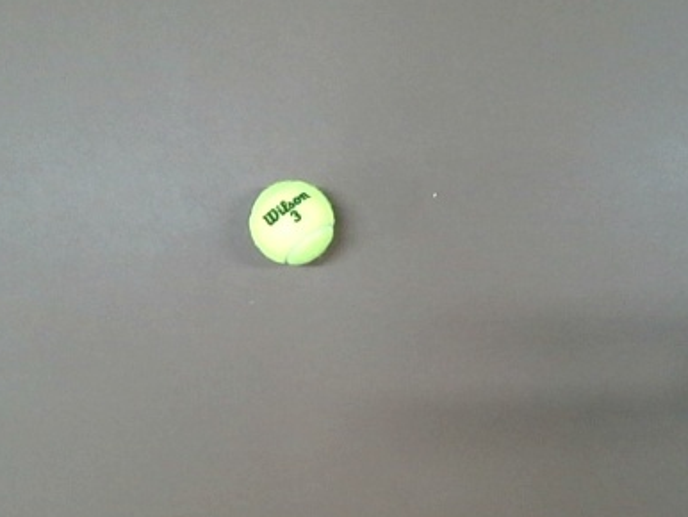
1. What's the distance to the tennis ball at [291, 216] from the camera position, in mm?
542 millimetres
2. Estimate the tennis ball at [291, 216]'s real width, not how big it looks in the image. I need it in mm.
67 millimetres
